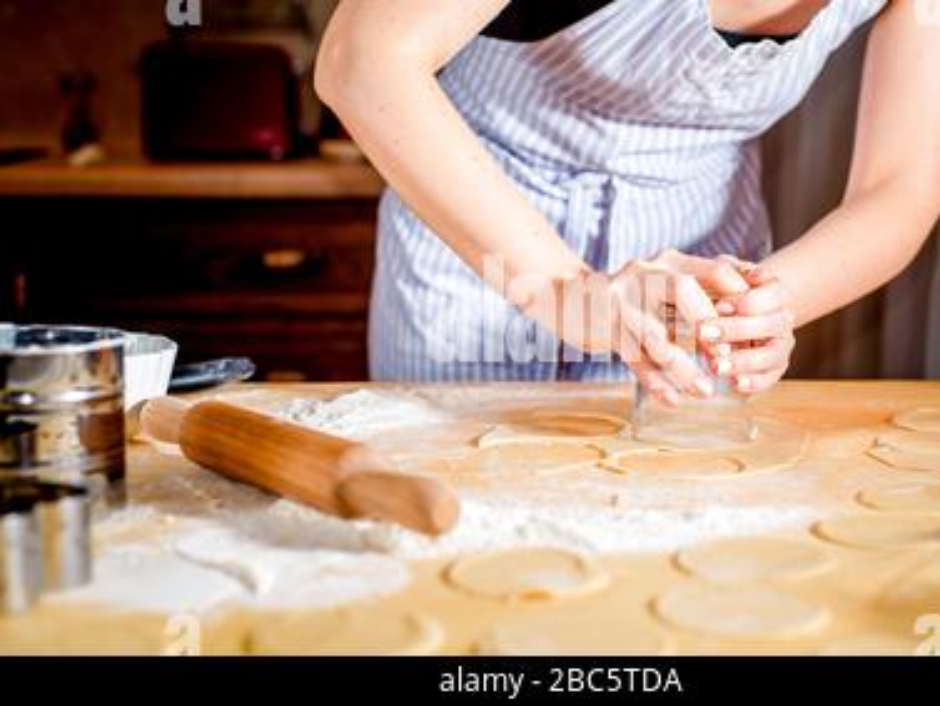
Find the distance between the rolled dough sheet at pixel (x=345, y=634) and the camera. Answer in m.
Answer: about 1.21 m
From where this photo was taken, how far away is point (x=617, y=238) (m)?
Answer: about 2.07 m
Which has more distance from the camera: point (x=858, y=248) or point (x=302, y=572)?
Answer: point (x=858, y=248)
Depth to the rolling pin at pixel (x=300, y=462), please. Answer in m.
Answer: about 1.41 m
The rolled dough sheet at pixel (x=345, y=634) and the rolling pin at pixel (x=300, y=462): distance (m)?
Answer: about 0.22 m
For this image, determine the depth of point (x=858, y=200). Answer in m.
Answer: about 1.92 m
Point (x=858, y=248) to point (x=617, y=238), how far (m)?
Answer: about 0.29 m
